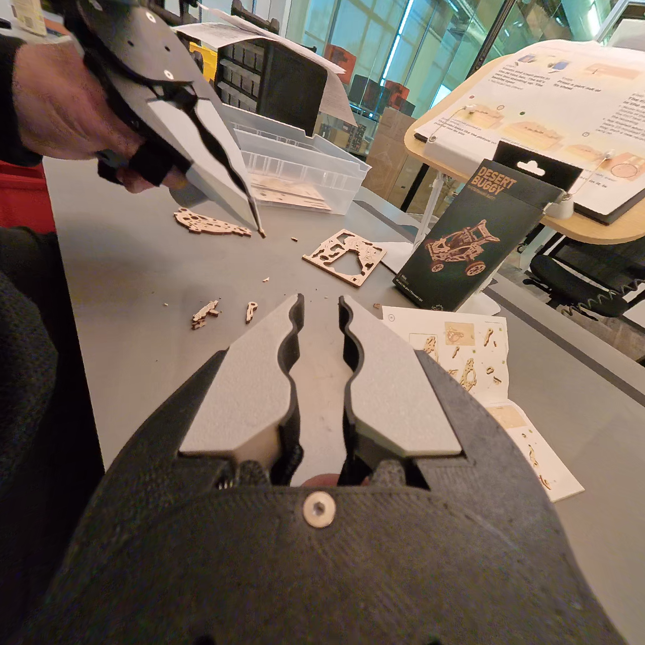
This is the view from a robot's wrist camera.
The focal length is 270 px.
nearer to lens (the dark kit box near (481, 237) / the open instruction leaflet near (464, 352))	the open instruction leaflet
which nearer the grey table near (139, 279) or pixel (571, 1)	the grey table near (139, 279)
distance camera to the punched-out wooden sheet near (345, 258)	42.2cm
pixel (125, 386) depth from viewpoint	17.0cm
the punched-out wooden sheet near (345, 258) to the grey table near (139, 279) straight line	27.5cm
estimated depth of pixel (644, 211)	27.7cm
d_depth(pixel (346, 2), pixel (179, 299))	386.7cm
